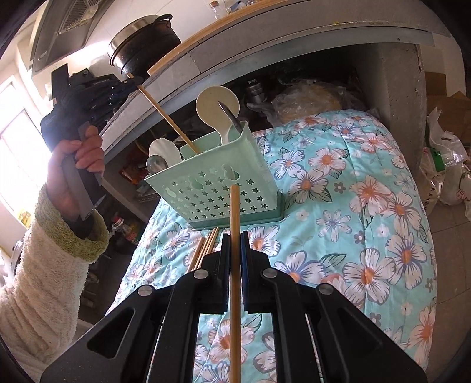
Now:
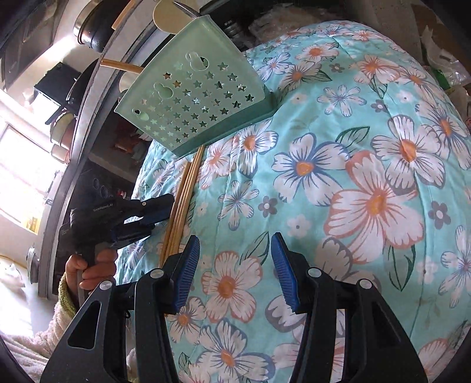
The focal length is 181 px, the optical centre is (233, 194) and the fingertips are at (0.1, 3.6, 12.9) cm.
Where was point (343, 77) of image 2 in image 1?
[342, 200]
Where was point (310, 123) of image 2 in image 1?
[305, 241]
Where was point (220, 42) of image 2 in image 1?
[252, 163]
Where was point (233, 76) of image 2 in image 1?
[256, 190]
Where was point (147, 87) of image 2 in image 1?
[180, 174]
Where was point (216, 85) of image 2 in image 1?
[241, 193]
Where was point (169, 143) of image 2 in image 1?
[187, 217]
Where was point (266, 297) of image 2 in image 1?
[255, 351]
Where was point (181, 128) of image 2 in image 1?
[202, 211]
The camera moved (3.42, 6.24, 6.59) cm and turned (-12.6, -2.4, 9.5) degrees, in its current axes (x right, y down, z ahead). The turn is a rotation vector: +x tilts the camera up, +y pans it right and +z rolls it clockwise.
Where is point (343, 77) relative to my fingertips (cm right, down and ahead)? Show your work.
Match in image 1: (342, 200)
Lens distortion: too large to triangulate
Depth by eye ≈ 13.6 cm
Right of the camera ≈ 11.8 cm
Down from the camera ≈ -12.5 cm
Offset = (right, down, depth) - fingertips = (11.8, -12.5, 13.6) - (0.1, 3.6, 12.9) = (11.7, -16.1, 0.7) cm
Would the fingertips close on that exact spot? no
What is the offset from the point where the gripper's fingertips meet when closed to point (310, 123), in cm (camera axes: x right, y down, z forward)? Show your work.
Match in image 1: (305, 241)
Lens distortion: too large to triangulate
Depth by eye ≈ 14.7 cm
Right of the camera ≈ 7.0 cm
Down from the camera ≈ -6.6 cm
Offset = (right, down, depth) - fingertips = (7.0, -6.6, 14.7) - (0.1, 3.6, 12.9) = (6.9, -10.2, 1.8) cm
Would the fingertips close on that exact spot? no
